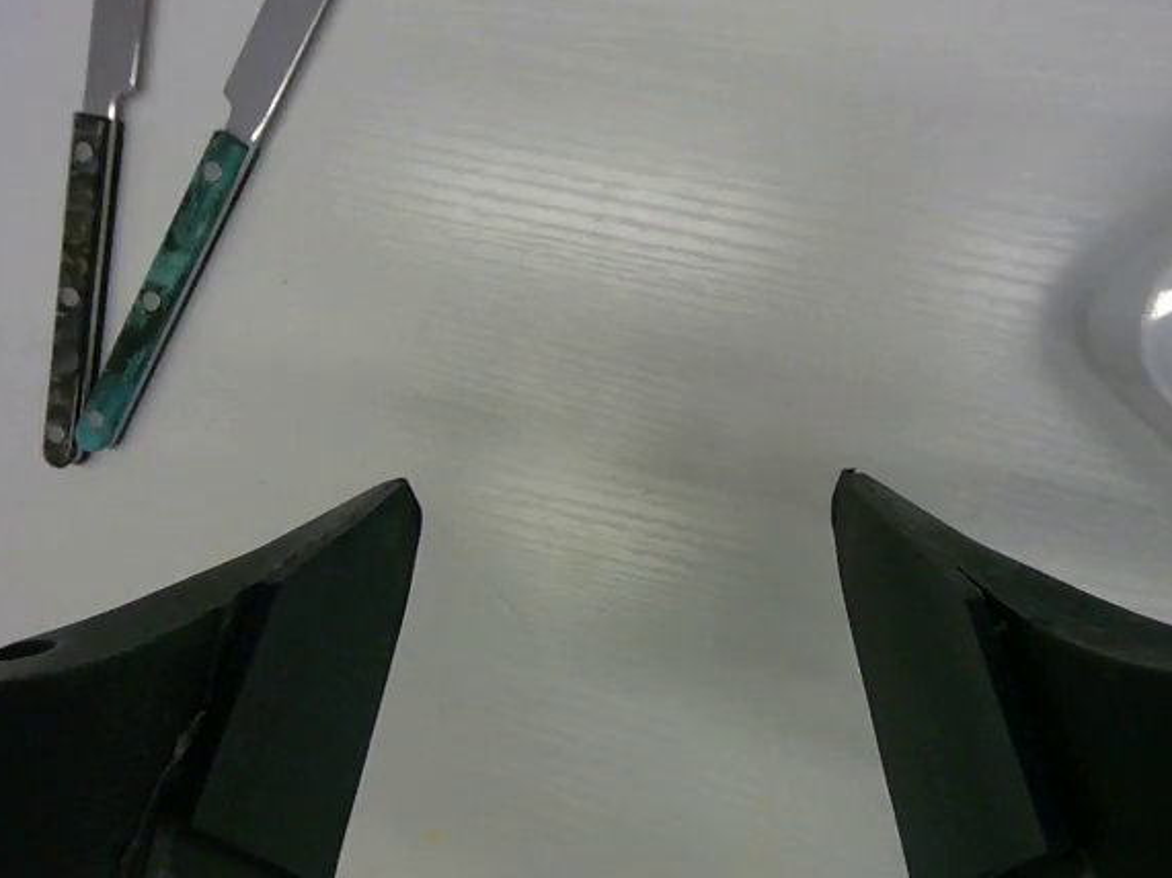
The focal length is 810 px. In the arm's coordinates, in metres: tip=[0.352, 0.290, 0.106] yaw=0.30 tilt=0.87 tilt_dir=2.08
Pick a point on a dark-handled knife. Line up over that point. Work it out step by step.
Dark-handled knife: pixel (93, 181)
Spot straight below the gripper: (701, 453)
Error right in the image ≈ -0.188 m
Error up in the image ≈ 0.084 m
Image right, in the arm's axes = (cos(yaw), sin(yaw)) = (cos(0.30), sin(0.30)) = (0.955, 0.296)
Image up, in the arm's axes = (-sin(yaw), cos(yaw)) = (-0.296, 0.955)
Move = error right × image right + error up × image up = -0.188 × (0.955, 0.296) + 0.084 × (-0.296, 0.955) = (-0.204, 0.025) m
Goal = tip + move = (0.352, 0.290) + (-0.204, 0.025) = (0.148, 0.315) m
Distance to move = √((-0.204)² + 0.025²) = 0.206 m
Lined up already (within 0.02 m)? 0.206 ≥ 0.02, so no
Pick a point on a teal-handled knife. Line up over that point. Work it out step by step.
Teal-handled knife: pixel (193, 224)
Spot straight below the gripper: (701, 453)
Error right in the image ≈ -0.153 m
Error up in the image ≈ 0.069 m
Image right, in the arm's axes = (cos(yaw), sin(yaw)) = (cos(0.30), sin(0.30)) = (0.955, 0.296)
Image up, in the arm's axes = (-sin(yaw), cos(yaw)) = (-0.296, 0.955)
Move = error right × image right + error up × image up = -0.153 × (0.955, 0.296) + 0.069 × (-0.296, 0.955) = (-0.167, 0.021) m
Goal = tip + move = (0.352, 0.290) + (-0.167, 0.021) = (0.185, 0.311) m
Distance to move = √((-0.167)² + 0.021²) = 0.168 m
Lined up already (within 0.02 m)? 0.168 ≥ 0.02, so no
